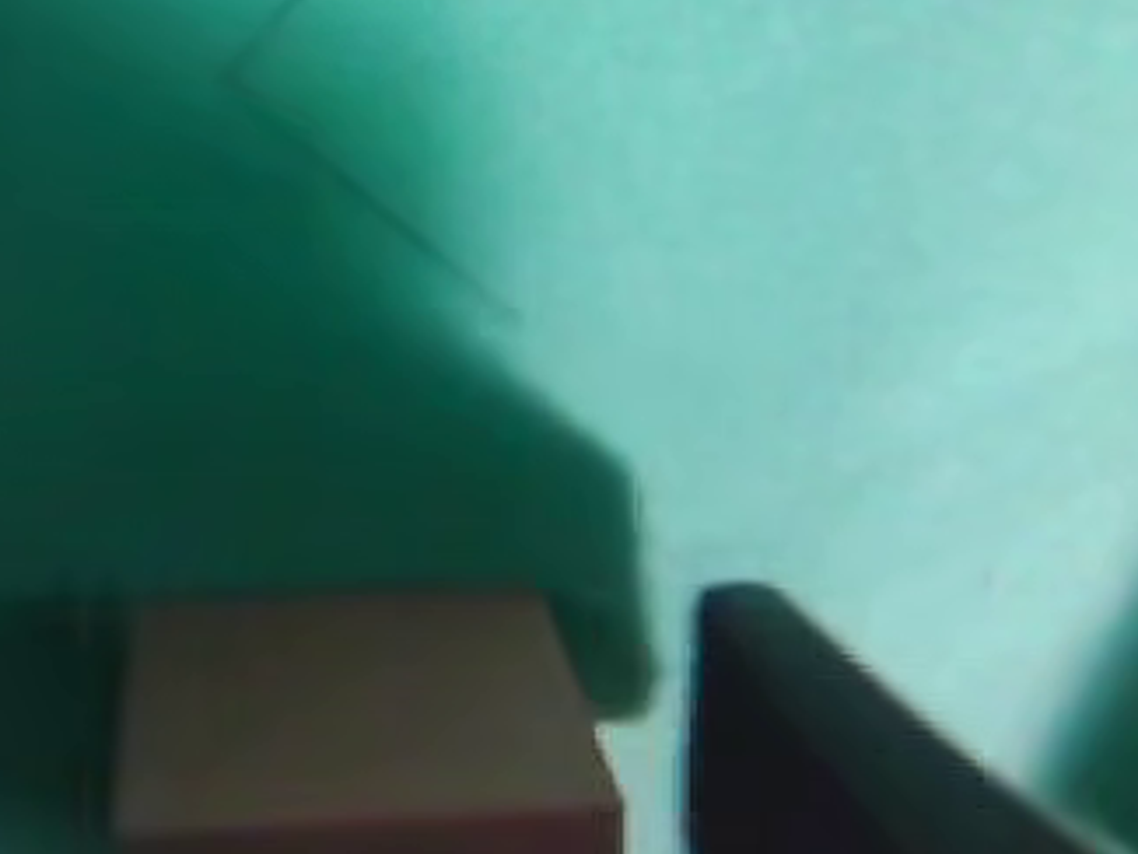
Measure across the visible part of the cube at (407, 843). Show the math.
Physical span ≈ 2.8 cm
Opposite edges: (120, 843), (618, 843)
Span in pixels = 618 - 120 = 498 px
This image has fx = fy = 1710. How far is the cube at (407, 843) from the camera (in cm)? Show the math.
Distance = focal length · physical span / span in pixels = 1710 · 2.8 / 498 = 9.6 cm
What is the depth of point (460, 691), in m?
0.114
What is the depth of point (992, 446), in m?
0.129
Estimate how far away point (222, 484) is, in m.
0.128
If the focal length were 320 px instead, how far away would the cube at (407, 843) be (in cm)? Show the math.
Distance = focal length · physical span / span in pixels = 320 · 2.8 / 498 = 1.8 cm
